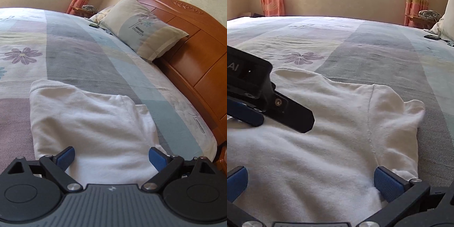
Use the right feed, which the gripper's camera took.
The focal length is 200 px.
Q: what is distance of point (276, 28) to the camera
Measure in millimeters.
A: Approximately 824 mm.
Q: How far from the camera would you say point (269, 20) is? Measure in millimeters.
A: 1172 mm, roughly.
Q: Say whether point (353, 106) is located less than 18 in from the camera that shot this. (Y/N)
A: Y
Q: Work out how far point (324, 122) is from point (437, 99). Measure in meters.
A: Somewhere around 0.222 m.
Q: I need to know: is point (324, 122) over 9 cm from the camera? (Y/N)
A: Y
